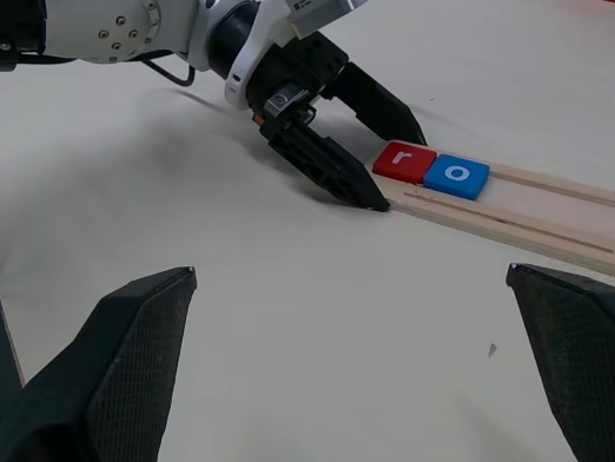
Q1. What's the distance from my viewpoint to the spot at (607, 361) in centimeters? A rough figure will do. Answer in JSON.
A1. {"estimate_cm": 7}

Q2. Give me the depth of the spot at (68, 170). (in centimeters) A rough figure will do. Answer in JSON.
A2. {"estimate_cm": 31}

Q3. Less than 13 centimeters from the camera: is that where the spot at (279, 131) is? Answer in JSON.
A3. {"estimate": false}

Q4. What's the z-distance of the spot at (245, 428) from the camera in centimeters? A rough figure will do. Answer in JSON.
A4. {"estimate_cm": 17}

Q5. Looking at this photo, what's the depth of the spot at (285, 47) in centimeters? A rough figure will do. Answer in JSON.
A5. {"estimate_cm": 27}

Q6. What's the z-distance of the spot at (187, 12) from the camera in centimeters? A rough figure will do. Answer in JSON.
A6. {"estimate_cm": 27}

Q7. camera to the spot at (608, 424) distance pls
(in centimeters) A rough figure will do. Answer in JSON.
A7. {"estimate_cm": 7}

